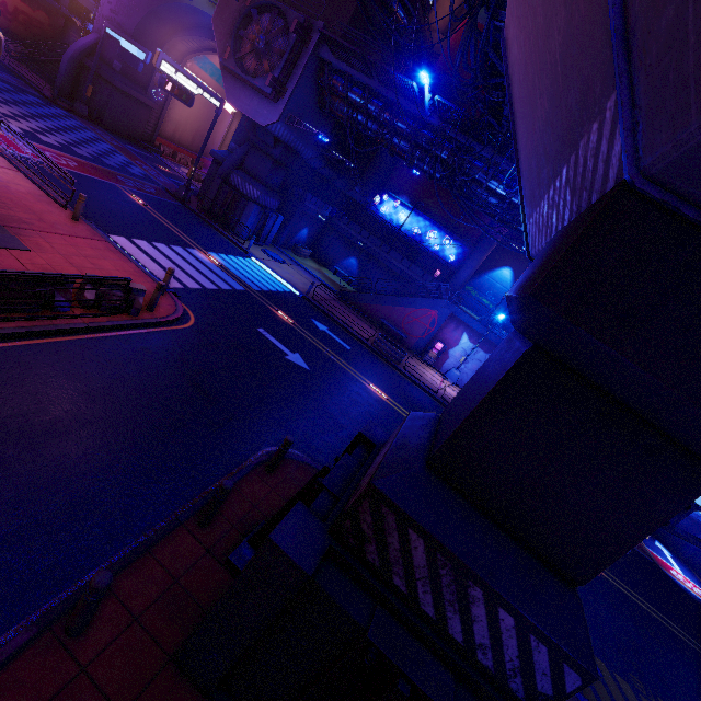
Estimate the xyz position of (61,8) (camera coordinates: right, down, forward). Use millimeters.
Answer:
(-34430, -40833, 41812)

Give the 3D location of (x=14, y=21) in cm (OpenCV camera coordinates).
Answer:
(-3780, -3706, 3947)

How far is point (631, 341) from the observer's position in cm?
304

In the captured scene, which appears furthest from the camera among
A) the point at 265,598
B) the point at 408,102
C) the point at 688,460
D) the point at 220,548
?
the point at 408,102

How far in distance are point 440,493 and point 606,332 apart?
8.06 feet

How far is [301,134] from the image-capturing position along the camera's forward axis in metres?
23.7

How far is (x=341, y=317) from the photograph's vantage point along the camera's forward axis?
23.9 meters

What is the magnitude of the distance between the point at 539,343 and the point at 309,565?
3.44 meters

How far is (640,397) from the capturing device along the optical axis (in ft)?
10.8

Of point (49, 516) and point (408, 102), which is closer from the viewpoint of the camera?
point (49, 516)

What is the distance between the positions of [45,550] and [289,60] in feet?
79.0

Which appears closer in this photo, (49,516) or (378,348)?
(49,516)

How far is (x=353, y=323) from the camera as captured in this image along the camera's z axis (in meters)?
22.9

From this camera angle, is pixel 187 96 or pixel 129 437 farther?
pixel 187 96

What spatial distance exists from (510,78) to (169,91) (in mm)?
21433

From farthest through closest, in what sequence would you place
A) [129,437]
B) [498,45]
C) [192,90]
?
[192,90] → [498,45] → [129,437]

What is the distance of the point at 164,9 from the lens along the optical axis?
1131 inches

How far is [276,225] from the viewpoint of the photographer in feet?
92.8

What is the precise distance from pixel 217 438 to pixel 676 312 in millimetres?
8691

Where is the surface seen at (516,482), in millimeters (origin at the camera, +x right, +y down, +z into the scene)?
(1894, 1506, 4000)

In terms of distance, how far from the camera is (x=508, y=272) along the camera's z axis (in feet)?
138

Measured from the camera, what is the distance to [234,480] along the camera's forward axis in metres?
7.70

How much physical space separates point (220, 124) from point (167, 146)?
10.8m
